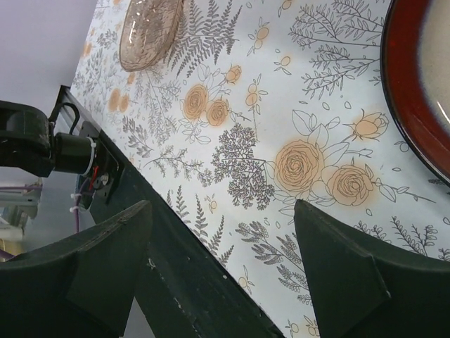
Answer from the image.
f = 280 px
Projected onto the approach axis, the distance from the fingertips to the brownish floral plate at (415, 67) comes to 0.058m.
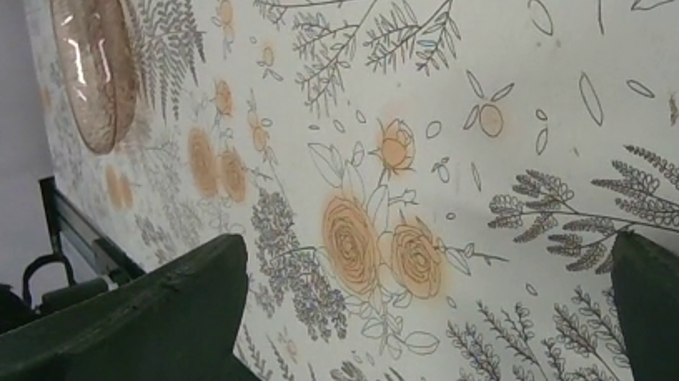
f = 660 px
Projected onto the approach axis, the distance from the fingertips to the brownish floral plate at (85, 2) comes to 0.285m.
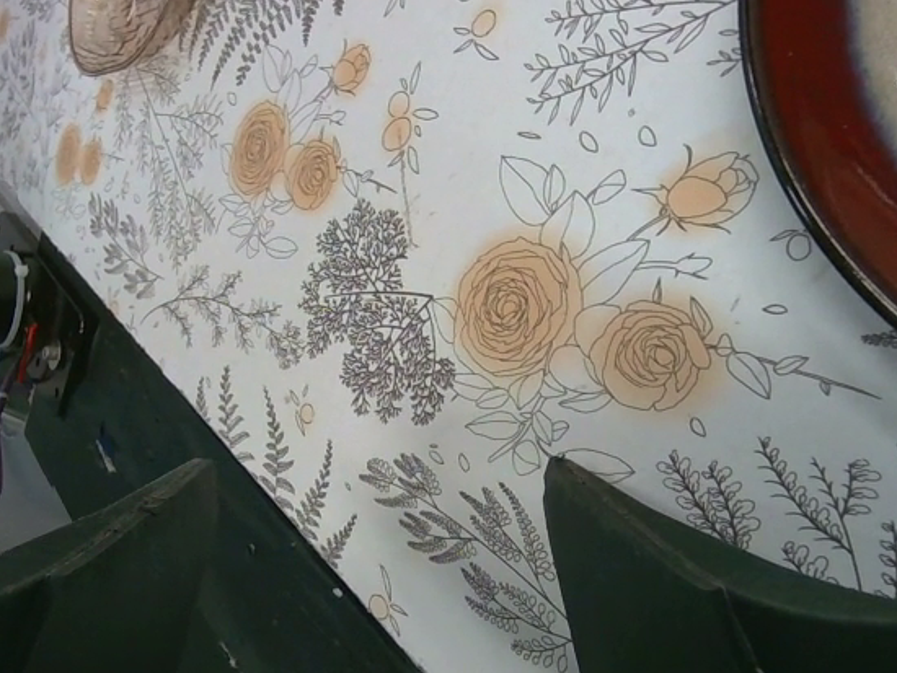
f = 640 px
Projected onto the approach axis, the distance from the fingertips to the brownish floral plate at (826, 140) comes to 0.028m.
